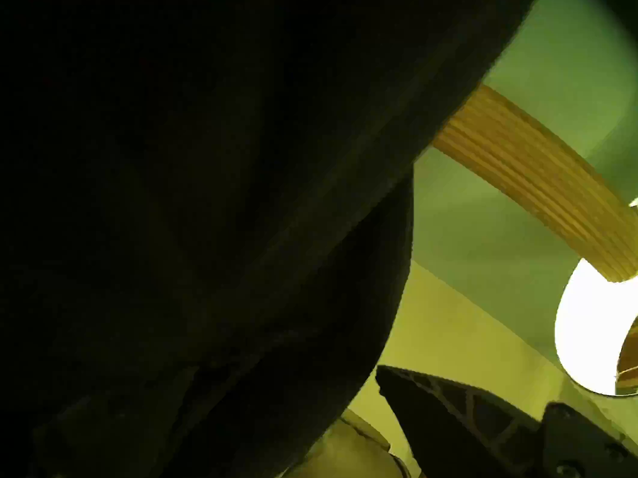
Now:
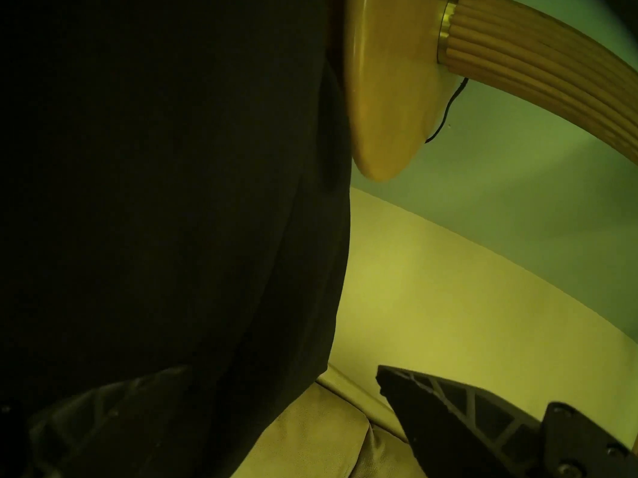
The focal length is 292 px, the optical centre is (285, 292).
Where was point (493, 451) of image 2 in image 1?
on the gripper
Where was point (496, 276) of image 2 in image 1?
[418, 285]
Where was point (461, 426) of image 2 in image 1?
on the gripper
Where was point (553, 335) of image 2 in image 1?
[462, 338]
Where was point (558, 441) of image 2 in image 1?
on the gripper
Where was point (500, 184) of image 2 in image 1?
[433, 210]
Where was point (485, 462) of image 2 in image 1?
on the gripper
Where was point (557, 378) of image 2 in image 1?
[463, 374]
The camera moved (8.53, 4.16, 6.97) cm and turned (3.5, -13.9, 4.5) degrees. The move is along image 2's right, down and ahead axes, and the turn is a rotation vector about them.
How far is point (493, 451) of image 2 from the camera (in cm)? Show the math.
Match in image 1: it moves with the camera, so can't triangulate
Estimated depth ≈ 5.9 cm
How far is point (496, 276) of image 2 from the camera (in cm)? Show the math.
Match in image 1: (418, 285)
Lens distortion: too large to triangulate
Estimated depth ≈ 99.7 cm
